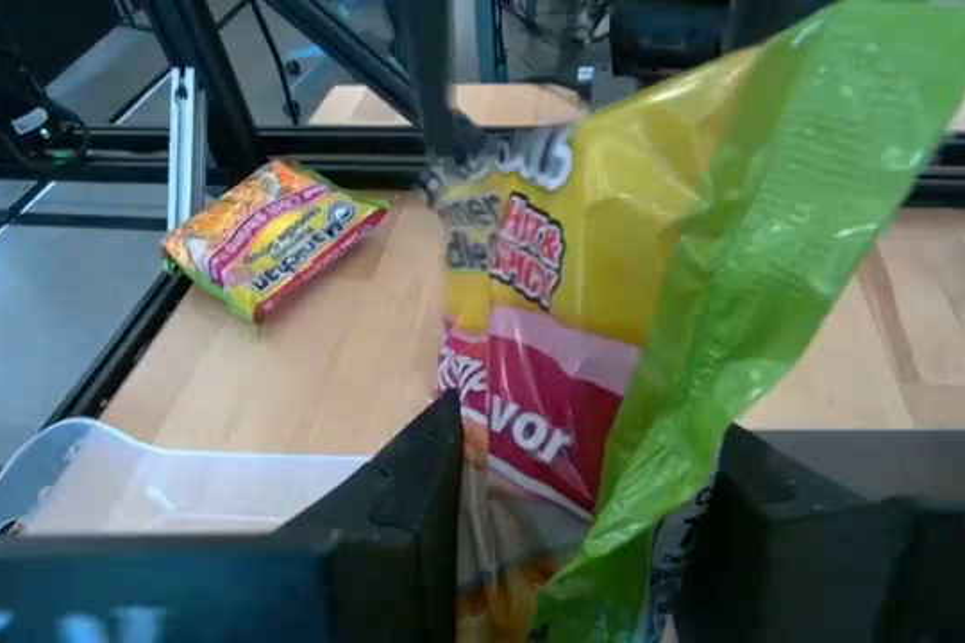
1. Tell me the width of the Chili Shrimp packet near 285,224 in the real world.
11.8 centimetres
2. Say the depth of the Chili Shrimp packet near 285,224.
41.9 centimetres
